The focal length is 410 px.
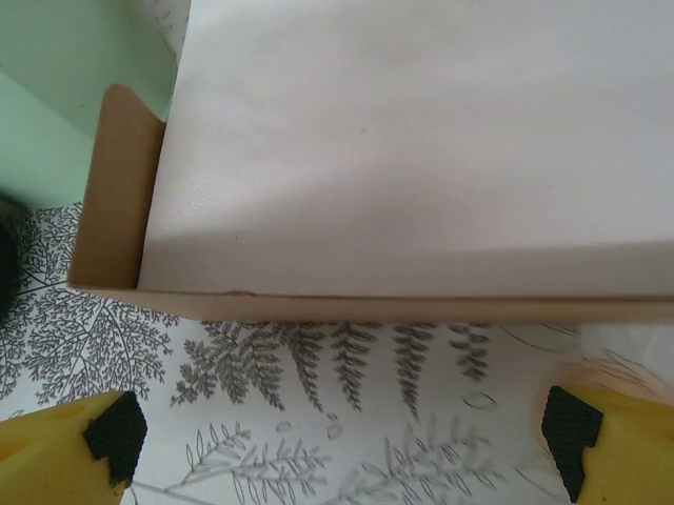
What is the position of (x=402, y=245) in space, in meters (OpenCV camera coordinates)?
(0.016, -0.002, 0.105)

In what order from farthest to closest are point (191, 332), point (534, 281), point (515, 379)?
point (191, 332)
point (515, 379)
point (534, 281)

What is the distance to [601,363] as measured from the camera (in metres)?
0.12

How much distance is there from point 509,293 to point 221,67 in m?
0.11

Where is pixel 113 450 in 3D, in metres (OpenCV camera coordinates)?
(-0.046, 0.040, 0.082)

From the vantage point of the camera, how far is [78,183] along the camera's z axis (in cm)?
16.3

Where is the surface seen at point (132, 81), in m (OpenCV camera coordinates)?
(-0.080, -0.066, 0.157)

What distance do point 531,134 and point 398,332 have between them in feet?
0.23

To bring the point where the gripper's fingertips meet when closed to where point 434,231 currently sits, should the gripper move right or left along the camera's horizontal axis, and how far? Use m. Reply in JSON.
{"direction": "right", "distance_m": 0.023}

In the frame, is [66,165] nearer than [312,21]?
No

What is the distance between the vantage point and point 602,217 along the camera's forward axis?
0.323ft

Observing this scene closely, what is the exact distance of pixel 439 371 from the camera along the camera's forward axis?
0.13 meters

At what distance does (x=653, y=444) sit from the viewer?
6.4 centimetres

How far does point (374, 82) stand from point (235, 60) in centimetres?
4.7

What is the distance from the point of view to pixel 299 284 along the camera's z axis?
0.11 metres

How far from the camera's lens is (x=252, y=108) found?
125mm

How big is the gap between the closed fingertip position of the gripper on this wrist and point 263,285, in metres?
0.04

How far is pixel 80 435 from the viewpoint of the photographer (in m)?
0.07

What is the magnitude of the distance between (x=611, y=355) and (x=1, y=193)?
0.23 m

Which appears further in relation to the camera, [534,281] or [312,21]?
[312,21]

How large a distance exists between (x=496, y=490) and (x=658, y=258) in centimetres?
7.8

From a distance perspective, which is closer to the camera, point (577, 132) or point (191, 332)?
point (577, 132)

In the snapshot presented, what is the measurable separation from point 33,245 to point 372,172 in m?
0.15

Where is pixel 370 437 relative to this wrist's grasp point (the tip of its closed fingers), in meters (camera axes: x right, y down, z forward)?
(0.008, 0.023, 0.036)

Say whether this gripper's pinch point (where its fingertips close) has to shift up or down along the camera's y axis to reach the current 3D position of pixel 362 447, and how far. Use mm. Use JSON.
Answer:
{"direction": "down", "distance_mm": 26}

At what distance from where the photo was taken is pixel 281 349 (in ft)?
0.46

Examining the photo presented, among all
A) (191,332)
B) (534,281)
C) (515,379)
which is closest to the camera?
(534,281)
